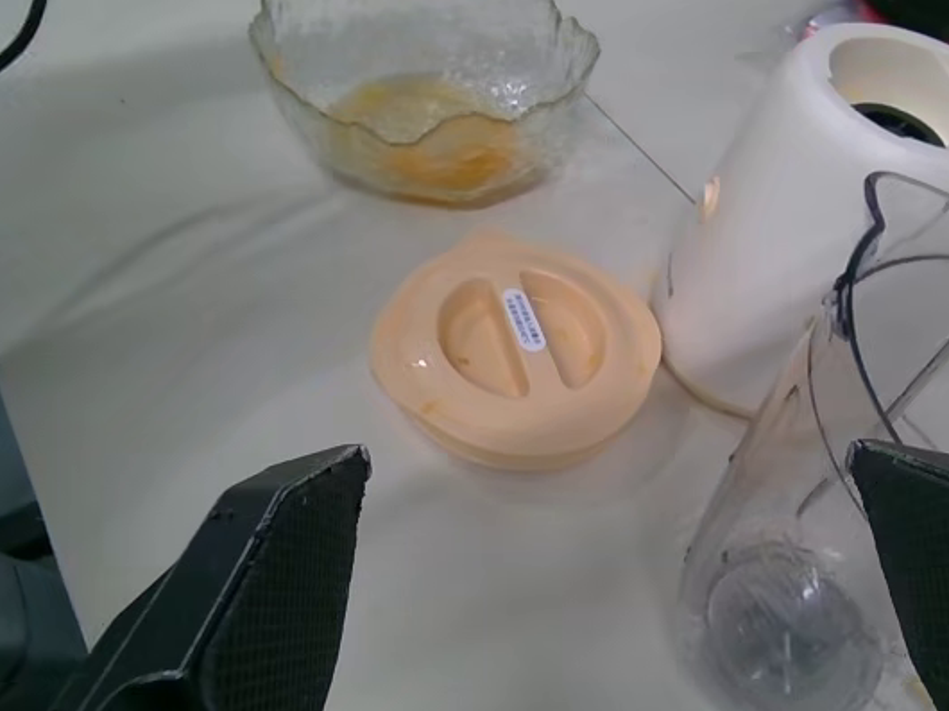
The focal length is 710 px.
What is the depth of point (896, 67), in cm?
30.4
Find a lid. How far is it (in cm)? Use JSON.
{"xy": [518, 362], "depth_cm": 32.3}
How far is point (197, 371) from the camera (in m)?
0.318
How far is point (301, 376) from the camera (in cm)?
32.4
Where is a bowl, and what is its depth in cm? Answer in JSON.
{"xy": [423, 76], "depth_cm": 44.9}
